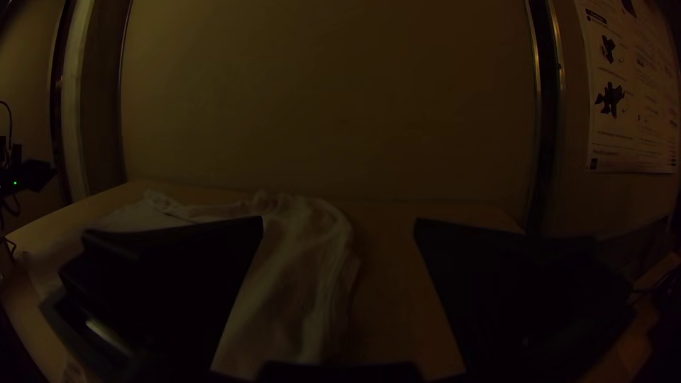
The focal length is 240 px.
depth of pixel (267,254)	33.1 cm
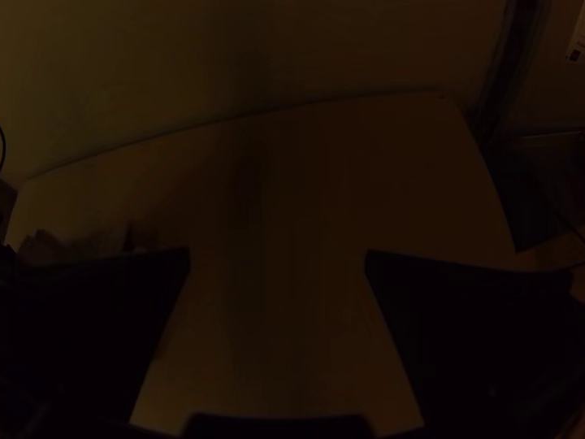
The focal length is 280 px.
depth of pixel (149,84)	40.1 cm
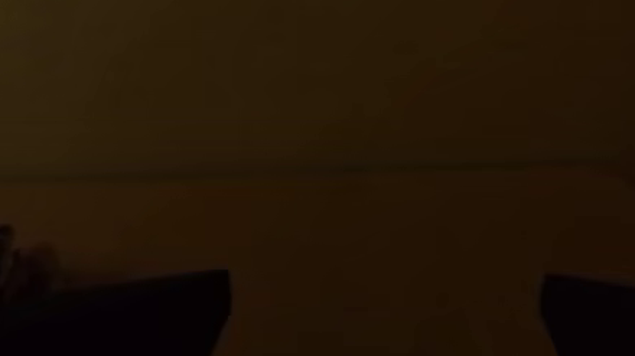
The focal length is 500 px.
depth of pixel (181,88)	58.0 cm
